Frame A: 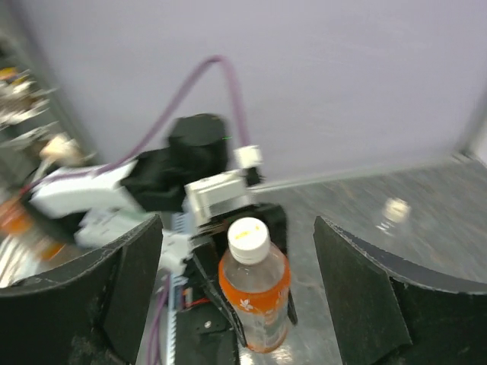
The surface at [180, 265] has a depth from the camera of 51.9 cm.
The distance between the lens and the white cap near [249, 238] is 21.4 cm.
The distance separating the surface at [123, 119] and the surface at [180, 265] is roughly 37.9 cm.
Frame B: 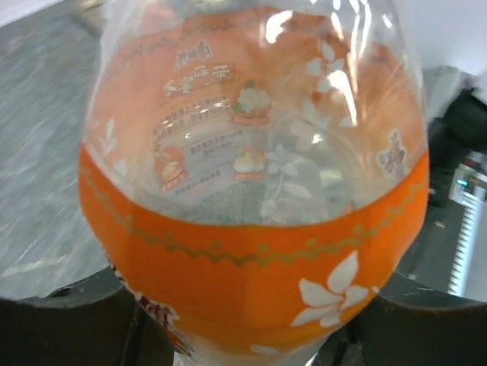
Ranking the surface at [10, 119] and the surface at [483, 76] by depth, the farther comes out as the surface at [10, 119].
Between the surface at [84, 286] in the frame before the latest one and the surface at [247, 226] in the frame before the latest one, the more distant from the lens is the surface at [247, 226] in the frame before the latest one.
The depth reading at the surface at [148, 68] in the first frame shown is 61.2 cm.
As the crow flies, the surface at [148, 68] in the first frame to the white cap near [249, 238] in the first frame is 52.5 cm.
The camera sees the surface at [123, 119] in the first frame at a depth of 68.8 cm.
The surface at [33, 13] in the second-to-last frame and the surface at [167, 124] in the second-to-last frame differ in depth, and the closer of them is the surface at [33, 13] in the second-to-last frame.
